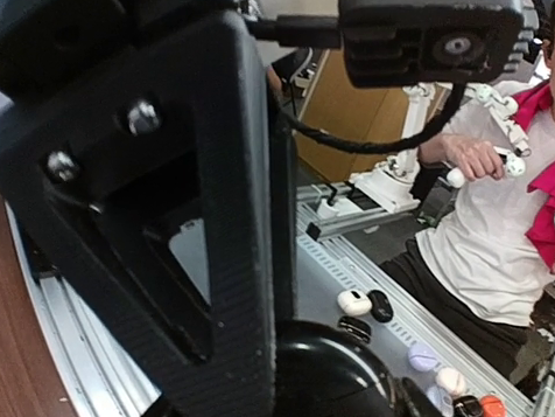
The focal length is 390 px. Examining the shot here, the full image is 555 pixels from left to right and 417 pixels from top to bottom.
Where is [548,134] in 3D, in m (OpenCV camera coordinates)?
(0.574, -0.152, 0.685)

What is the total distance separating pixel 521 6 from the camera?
0.077m

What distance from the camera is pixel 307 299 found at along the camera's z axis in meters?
0.590

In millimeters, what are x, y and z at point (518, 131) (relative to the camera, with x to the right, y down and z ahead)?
(483, -152, 676)

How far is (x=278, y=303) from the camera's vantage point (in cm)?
9.7

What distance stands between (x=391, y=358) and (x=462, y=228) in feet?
1.449

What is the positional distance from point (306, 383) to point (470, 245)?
2.841 feet

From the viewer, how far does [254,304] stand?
67 millimetres

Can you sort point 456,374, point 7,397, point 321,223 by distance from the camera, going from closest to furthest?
point 7,397 < point 456,374 < point 321,223

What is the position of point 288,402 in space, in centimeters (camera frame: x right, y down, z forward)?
(0.2, 4.2, 7.8)

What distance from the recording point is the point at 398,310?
640 millimetres

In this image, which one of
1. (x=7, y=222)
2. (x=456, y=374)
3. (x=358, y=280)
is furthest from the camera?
(x=358, y=280)

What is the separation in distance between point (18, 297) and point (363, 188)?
782mm

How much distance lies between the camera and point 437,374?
0.519m

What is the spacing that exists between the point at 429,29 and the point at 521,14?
2.5 centimetres

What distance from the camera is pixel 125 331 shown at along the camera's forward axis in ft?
0.233

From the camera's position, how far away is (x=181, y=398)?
68mm

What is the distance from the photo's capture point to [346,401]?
0.255 ft

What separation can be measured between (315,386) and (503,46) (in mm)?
99

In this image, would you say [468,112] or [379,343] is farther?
[468,112]

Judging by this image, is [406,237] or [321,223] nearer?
[321,223]

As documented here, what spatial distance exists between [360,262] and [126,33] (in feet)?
2.301

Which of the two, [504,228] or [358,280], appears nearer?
[358,280]
